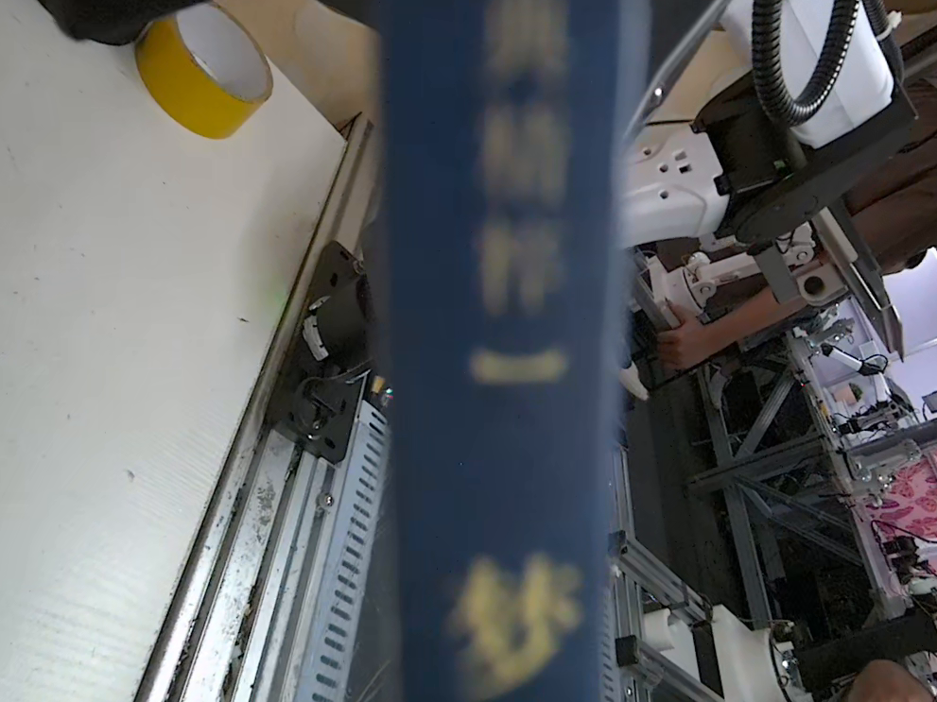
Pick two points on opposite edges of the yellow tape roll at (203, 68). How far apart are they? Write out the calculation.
Actual span ≈ 9.2 cm
Edges: (163, 108), (243, 28)
Span in pixels = √((243 − 163)² + (108 − 28)²) = 113 px
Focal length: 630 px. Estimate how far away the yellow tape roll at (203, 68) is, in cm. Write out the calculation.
Depth = focal length × actual span / span in pixels = 630 × 9.2 / 113 = 51.3 cm
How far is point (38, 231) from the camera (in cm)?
37.4
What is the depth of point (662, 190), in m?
0.416
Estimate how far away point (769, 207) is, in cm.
40.6
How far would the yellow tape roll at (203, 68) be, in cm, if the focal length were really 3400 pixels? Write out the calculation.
Depth = focal length × actual span / span in pixels = 3400 × 9.2 / 113 = 276.8 cm
